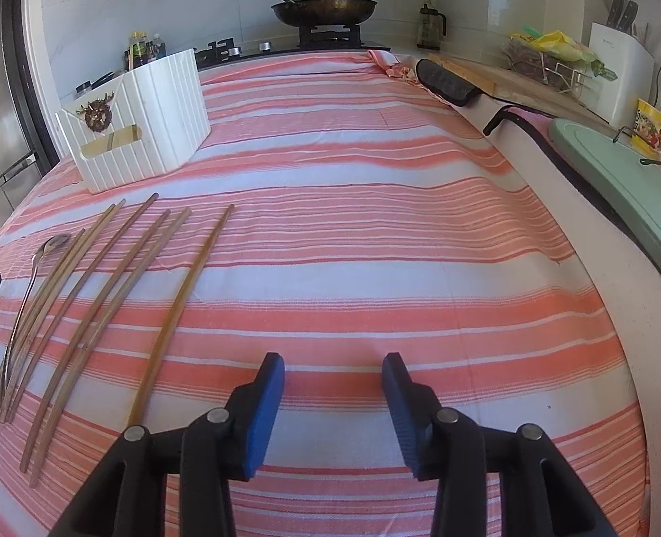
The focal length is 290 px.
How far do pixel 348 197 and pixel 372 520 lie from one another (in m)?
0.20

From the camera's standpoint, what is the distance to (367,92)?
41.3cm

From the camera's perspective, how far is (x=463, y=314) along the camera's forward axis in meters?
0.14

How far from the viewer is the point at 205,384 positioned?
0.387 ft

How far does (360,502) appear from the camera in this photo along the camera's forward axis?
8.2 cm

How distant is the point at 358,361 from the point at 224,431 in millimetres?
71

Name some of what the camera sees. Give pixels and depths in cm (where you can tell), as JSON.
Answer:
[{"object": "knife block", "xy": [621, 60]}, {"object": "lidded pan", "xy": [325, 5]}, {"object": "cutting board", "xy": [526, 84], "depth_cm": 28.6}, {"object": "spoon", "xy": [29, 287]}, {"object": "green tray", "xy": [645, 192]}]

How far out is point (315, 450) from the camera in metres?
0.10

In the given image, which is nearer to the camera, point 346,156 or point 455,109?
point 346,156

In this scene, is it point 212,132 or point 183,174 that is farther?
point 212,132

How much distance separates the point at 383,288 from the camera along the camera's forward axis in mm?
151

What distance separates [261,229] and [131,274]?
95mm

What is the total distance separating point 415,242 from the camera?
0.17 meters

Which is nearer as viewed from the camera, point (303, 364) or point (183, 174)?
point (303, 364)

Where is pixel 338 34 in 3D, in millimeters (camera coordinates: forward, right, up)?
(655, 22, 693)

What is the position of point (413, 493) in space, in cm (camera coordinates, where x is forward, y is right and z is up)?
(8.2, 3.1, -8.4)

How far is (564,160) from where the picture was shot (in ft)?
0.45

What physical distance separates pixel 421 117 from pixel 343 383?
0.32m
